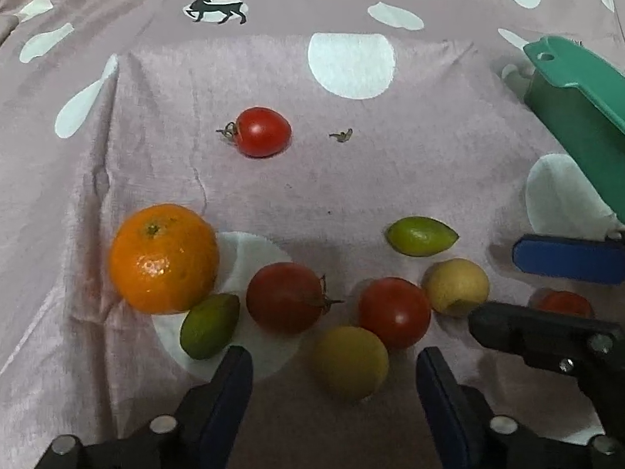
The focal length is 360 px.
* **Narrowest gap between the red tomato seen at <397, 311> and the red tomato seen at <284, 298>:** 1 cm
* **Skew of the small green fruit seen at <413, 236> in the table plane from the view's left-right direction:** 0 degrees
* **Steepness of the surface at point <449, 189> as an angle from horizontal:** 0 degrees
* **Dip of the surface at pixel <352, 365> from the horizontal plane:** 15 degrees
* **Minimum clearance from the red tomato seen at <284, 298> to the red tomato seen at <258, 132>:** 8 cm
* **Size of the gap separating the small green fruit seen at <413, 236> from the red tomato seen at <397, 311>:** 3 cm
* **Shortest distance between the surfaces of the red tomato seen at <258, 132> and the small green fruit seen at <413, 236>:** 7 cm
